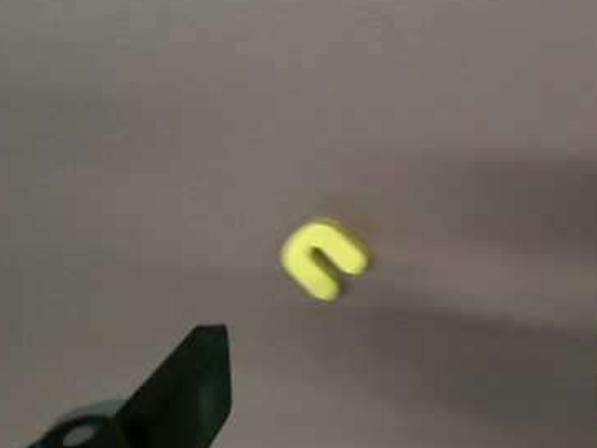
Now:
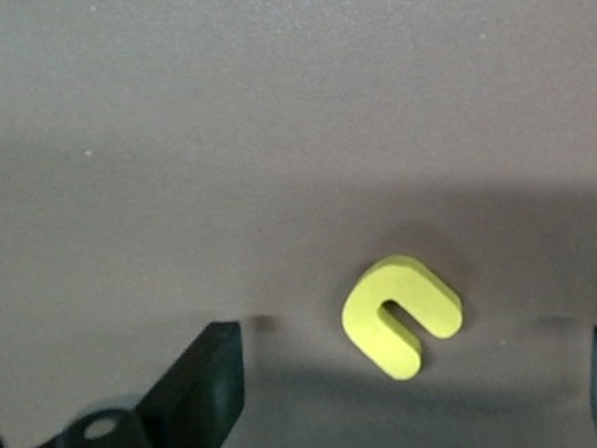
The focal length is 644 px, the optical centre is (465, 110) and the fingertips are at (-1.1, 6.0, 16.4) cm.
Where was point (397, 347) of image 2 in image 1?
[321, 278]
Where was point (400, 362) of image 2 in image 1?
[323, 288]
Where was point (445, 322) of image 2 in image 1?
[354, 264]
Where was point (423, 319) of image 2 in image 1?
[341, 262]
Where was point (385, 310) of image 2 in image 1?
[314, 253]
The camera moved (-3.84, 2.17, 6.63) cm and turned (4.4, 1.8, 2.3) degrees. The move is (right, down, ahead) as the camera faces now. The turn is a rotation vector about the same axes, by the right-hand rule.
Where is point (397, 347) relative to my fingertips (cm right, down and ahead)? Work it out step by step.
In image 1: (321, 278)
Lens distortion: small
Without the rotation = (321, 278) rotated by (-4.4, -1.8, -2.3) degrees = (304, 340)
Disparity in x = 304 - 397 = -93 px
Pixels from centre = 304 - 465 = -161 px
Depth = (focal length * move right - pixels from centre * move ahead) / disparity = (644 * (-3.84) - (-161) * 6.63) / (-93) = (-2472.96 - (-1067.43)) / (-93) = -1405.53 / (-93) = 15.1 cm
Right of the camera = (x - centre x) * depth / focal length = (397 - 465) * 15.1 / 644 = -1.6 cm
Down from the camera = (y - centre y) * depth / focal length = (347 - 110) * 15.1 / 644 = 5.6 cm
Offset = (right, down, depth) - fingertips = (-1.6, 5.6, 15.1) - (-1.1, 6.0, 16.4) = (-0.5, -0.4, -1.3) cm
Between the fingers? yes
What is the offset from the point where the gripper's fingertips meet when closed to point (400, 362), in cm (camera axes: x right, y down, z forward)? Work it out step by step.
In image 1: (323, 288)
Lens distortion: small
Without the rotation = (323, 288) rotated by (-4.4, -1.8, -2.3) degrees = (306, 350)
Disparity in x = 306 - 400 = -94 px
Pixels from centre = 306 - 465 = -159 px
Depth = (focal length * move right - pixels from centre * move ahead) / disparity = (644 * (-3.84) - (-159) * 6.63) / (-94) = (-2472.96 - (-1054.17)) / (-94) = -1418.79 / (-94) = 15.1 cm
Right of the camera = (x - centre x) * depth / focal length = (400 - 465) * 15.1 / 644 = -1.5 cm
Down from the camera = (y - centre y) * depth / focal length = (362 - 110) * 15.1 / 644 = 5.9 cm
Offset = (right, down, depth) - fingertips = (-1.5, 5.9, 15.1) - (-1.1, 6.0, 16.4) = (-0.4, -0.1, -1.3) cm
Between the fingers? yes
